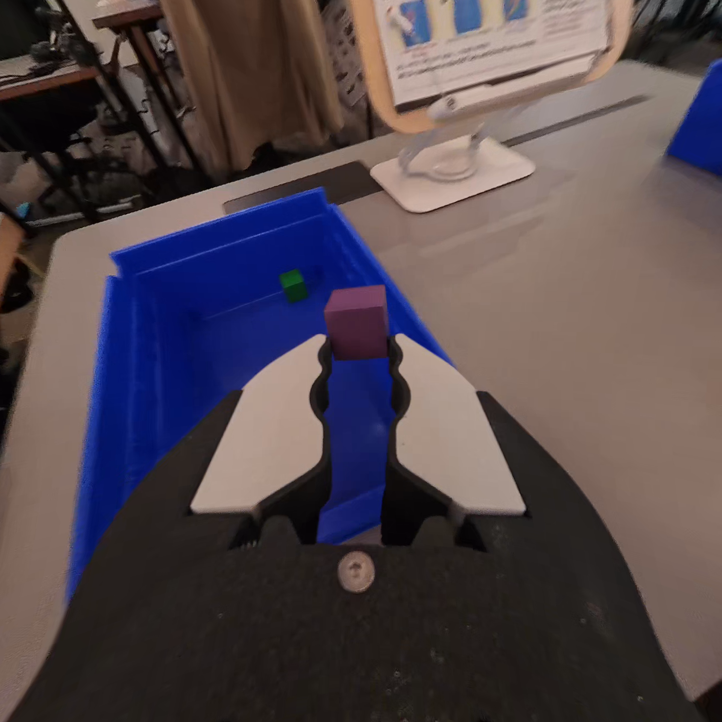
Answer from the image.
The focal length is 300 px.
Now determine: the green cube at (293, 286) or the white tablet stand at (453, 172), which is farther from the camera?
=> the white tablet stand
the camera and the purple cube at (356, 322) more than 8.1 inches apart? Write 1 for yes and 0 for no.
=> 0
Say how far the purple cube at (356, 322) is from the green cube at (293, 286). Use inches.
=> 9.7 inches
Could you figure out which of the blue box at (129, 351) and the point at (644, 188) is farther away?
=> the point at (644, 188)
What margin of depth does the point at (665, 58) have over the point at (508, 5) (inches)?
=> 84.5 inches
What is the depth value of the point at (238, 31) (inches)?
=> 46.2 inches
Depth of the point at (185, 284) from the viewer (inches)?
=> 12.7 inches
